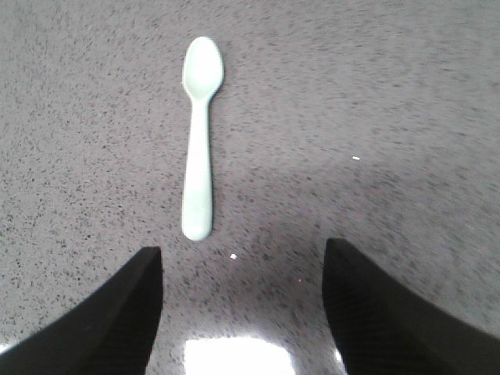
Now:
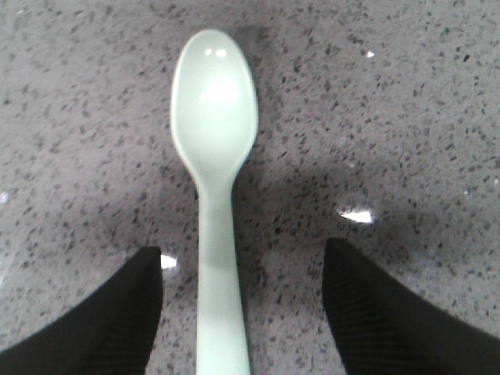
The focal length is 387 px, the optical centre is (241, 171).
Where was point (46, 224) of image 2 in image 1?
[117, 131]
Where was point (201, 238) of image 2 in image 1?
[192, 130]
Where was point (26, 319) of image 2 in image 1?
[97, 178]
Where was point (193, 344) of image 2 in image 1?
[182, 191]
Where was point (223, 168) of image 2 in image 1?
[205, 96]
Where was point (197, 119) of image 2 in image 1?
[196, 76]
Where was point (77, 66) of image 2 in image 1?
[145, 60]
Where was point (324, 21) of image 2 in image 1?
[262, 39]
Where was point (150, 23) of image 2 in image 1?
[181, 42]
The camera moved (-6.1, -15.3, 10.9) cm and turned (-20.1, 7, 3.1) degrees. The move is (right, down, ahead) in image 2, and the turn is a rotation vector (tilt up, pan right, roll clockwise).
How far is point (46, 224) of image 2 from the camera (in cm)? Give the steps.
Match in image 1: (117, 131)
Lens distortion: small
Corrected for the turn = (117, 131) rotated by (20.1, -7, -3.1) degrees = (39, -14)
Shift in y = -14 − 224 = -238 px
Pixels from centre = -14 − 171 = -185 px
Depth = (focal length × move down − pixels from centre × move ahead) ÷ shift = (387 × (-15.3) − (-185) × 10.9) ÷ (-238) = (-5921.1 − (-2016.5)) ÷ (-238) = -3904.6 ÷ (-238) = 16.4 cm
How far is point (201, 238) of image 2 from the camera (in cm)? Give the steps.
Match in image 1: (192, 130)
Lens distortion: small
Corrected for the turn = (192, 130) rotated by (20.1, -7, -3.1) degrees = (128, -18)
Shift in y = -18 − 238 = -256 px
Pixels from centre = -18 − 171 = -189 px
Depth = (focal length × move down − pixels from centre × move ahead) ÷ shift = (387 × (-15.3) − (-189) × 10.9) ÷ (-256) = (-5921.1 − (-2060.1)) ÷ (-256) = -3861 ÷ (-256) = 15.1 cm
